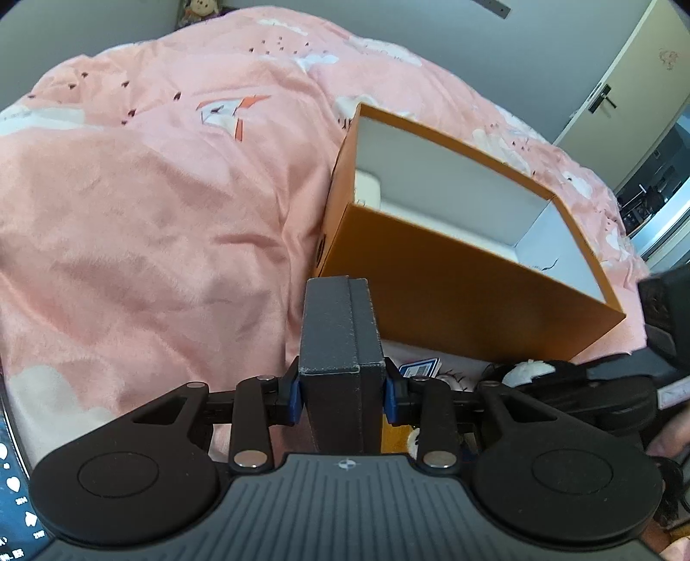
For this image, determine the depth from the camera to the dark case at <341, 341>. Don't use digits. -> Twelve centimetres
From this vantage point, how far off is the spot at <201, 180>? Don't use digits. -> Nineteen centimetres
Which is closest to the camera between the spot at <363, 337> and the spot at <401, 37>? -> The spot at <363, 337>
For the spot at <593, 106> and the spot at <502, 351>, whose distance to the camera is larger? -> The spot at <593, 106>
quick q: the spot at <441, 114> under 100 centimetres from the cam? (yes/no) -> Yes
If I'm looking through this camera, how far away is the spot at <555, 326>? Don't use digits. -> Twenty-four centimetres
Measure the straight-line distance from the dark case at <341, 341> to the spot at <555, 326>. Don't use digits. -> Twenty-two centimetres
